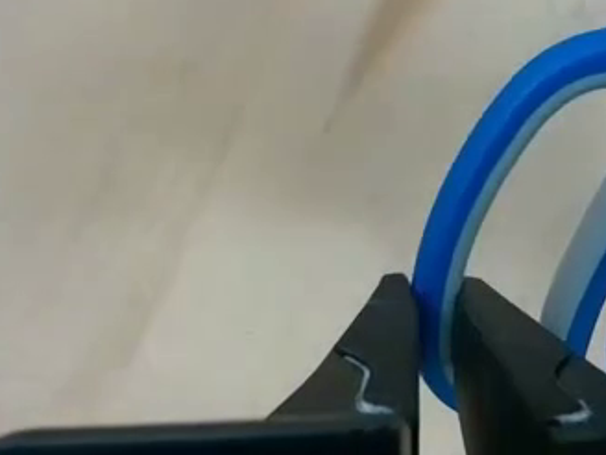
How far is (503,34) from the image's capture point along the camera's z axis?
116 mm

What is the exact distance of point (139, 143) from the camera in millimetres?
121

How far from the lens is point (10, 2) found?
4.31 inches

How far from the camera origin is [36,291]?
131mm

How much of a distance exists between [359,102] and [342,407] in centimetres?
7.3

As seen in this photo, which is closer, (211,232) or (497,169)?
(497,169)

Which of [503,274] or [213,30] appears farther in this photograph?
[503,274]

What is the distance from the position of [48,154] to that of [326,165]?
52 mm

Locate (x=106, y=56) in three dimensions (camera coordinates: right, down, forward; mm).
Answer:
(-35, -31, 114)

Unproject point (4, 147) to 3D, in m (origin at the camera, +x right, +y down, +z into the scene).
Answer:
(-0.054, -0.015, 0.119)

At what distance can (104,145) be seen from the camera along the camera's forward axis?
4.73 inches

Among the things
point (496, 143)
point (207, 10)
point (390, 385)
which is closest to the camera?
point (390, 385)

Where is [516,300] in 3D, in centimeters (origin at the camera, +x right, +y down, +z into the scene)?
(5.2, 1.8, 14.1)

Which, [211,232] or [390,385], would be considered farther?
[211,232]

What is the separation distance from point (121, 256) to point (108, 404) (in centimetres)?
3.7

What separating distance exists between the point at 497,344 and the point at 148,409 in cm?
9.7

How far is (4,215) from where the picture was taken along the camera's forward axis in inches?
4.91

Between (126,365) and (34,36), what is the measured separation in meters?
0.070

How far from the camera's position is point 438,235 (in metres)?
0.094

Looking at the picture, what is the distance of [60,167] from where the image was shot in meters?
0.121

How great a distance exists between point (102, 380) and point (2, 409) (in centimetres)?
2.2

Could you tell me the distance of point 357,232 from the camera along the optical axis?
0.430 ft

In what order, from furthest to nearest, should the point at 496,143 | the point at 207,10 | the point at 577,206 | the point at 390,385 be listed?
the point at 577,206, the point at 207,10, the point at 496,143, the point at 390,385
